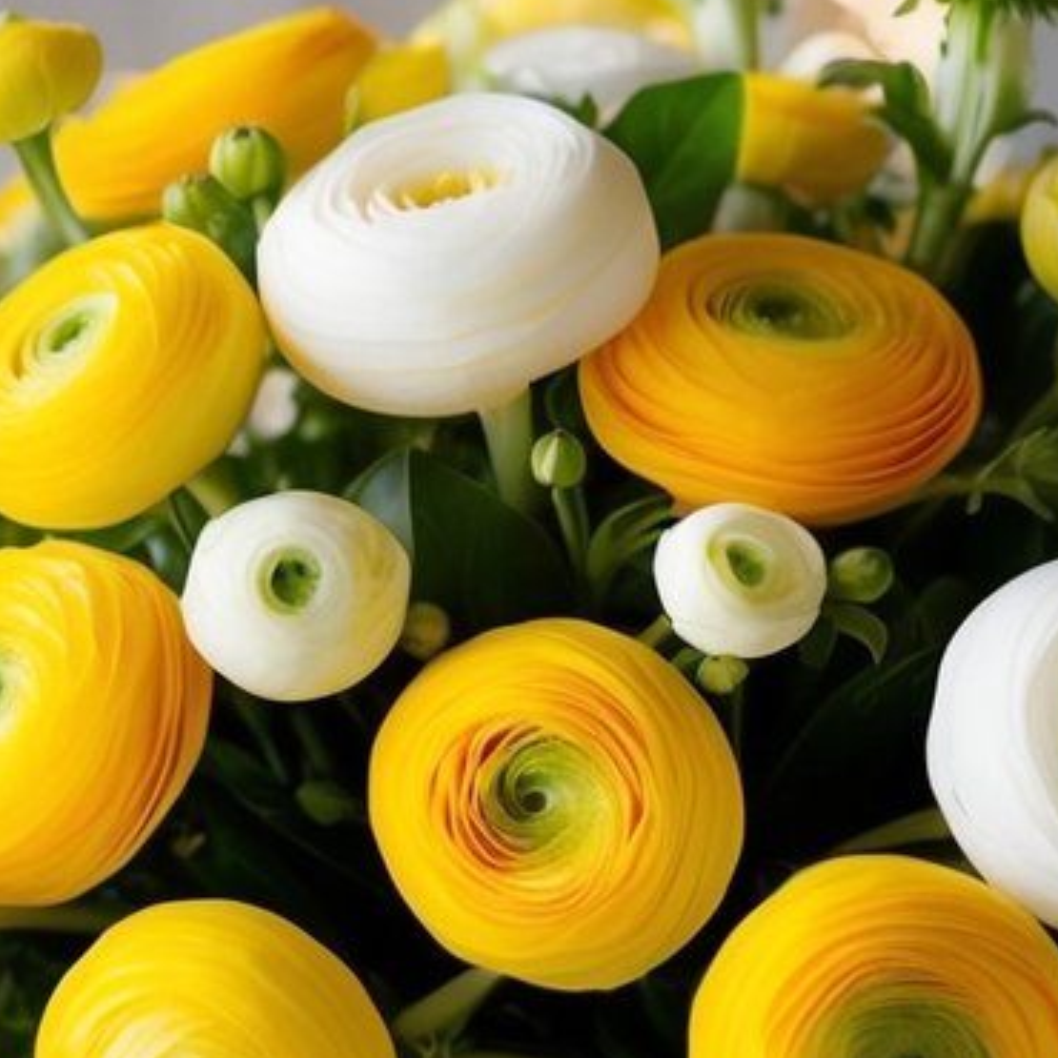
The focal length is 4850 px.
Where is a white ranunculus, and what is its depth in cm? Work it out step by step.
Pixel: (456, 255)
Opposite edges: (270, 315), (644, 193)
Span in the image = √((644 − 270)² + (315 − 193)²) = 393 px
Actual span ≈ 6.1 cm
Depth = focal length × actual span / span in the image = 4850 × 6.1 / 393 = 75.3 cm
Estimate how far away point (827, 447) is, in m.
0.76
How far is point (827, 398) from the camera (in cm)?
75.8
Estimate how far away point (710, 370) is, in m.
0.76
